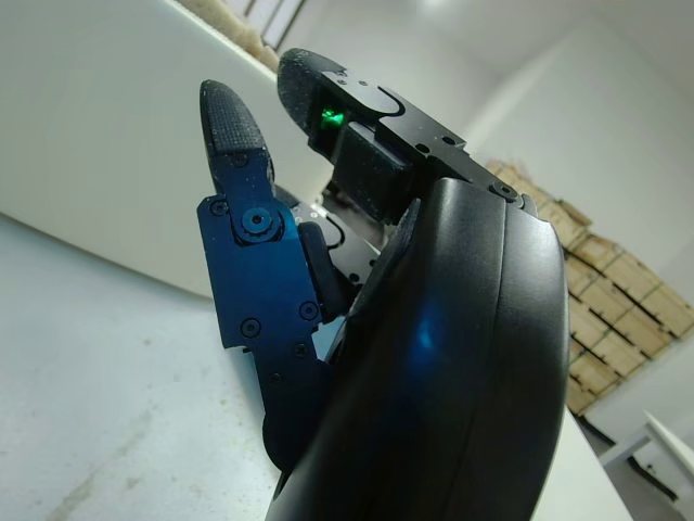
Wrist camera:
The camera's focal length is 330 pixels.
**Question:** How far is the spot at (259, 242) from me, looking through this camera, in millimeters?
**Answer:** 73 mm.

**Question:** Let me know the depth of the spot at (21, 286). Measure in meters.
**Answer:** 0.17 m.

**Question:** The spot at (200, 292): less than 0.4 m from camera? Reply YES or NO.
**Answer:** YES.

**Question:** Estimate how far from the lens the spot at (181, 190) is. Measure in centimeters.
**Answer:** 20 cm.

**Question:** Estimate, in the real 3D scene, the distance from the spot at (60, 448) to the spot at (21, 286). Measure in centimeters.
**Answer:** 9 cm.

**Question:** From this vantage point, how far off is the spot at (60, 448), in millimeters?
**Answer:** 134 mm.

